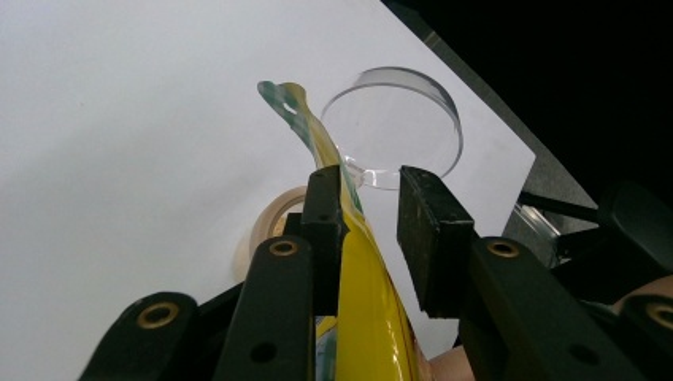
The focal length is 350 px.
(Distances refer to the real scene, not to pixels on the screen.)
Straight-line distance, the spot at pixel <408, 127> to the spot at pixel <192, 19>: 263 mm.
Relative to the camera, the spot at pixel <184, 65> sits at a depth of 313 mm.
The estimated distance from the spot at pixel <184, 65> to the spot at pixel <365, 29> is 219 mm.
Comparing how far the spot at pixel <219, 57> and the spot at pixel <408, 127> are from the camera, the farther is the spot at pixel <219, 57>.
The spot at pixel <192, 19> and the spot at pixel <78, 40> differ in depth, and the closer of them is the spot at pixel <78, 40>.
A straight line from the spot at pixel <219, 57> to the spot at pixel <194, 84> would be 40 mm long.
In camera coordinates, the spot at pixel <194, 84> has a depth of 311 mm.
